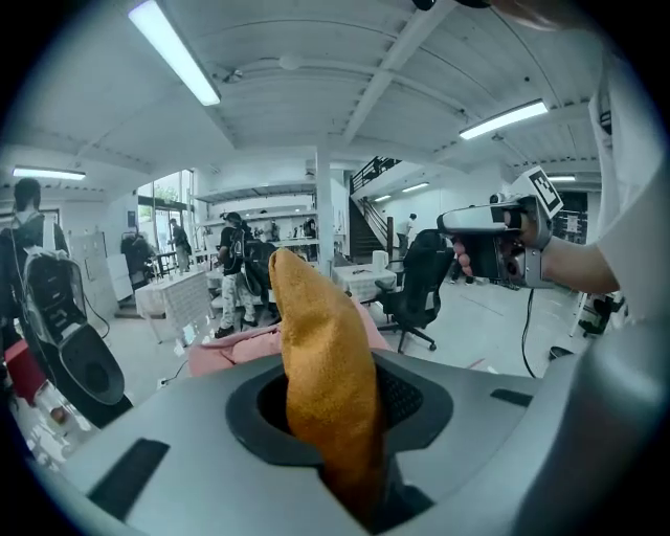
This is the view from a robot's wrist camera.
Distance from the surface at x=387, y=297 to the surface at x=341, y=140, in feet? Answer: 8.9 feet.
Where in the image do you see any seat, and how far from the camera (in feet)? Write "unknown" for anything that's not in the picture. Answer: x=236, y=344, 1.4 feet
